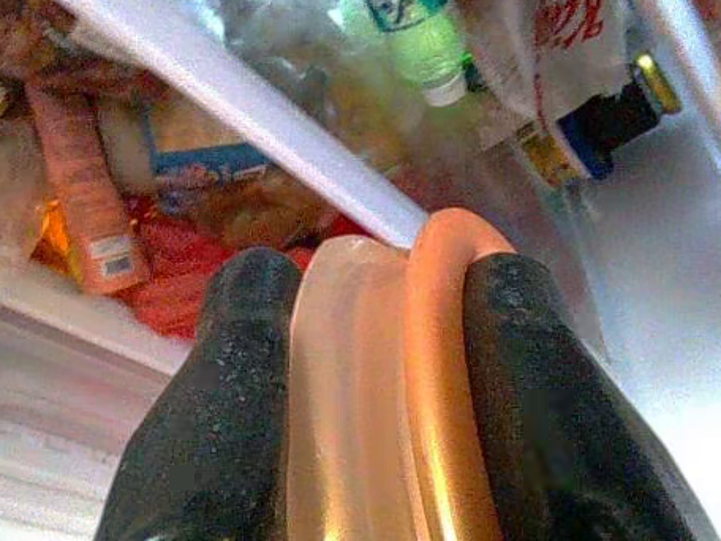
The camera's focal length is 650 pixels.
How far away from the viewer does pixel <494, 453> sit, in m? 0.068
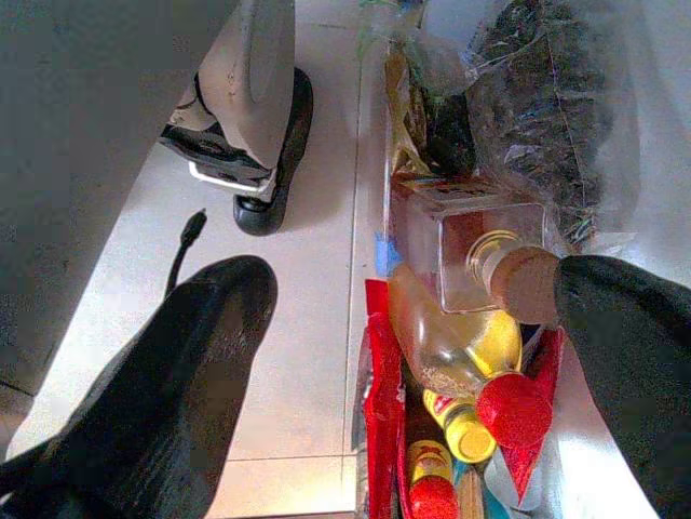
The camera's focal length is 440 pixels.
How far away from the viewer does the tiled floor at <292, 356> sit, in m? 0.663
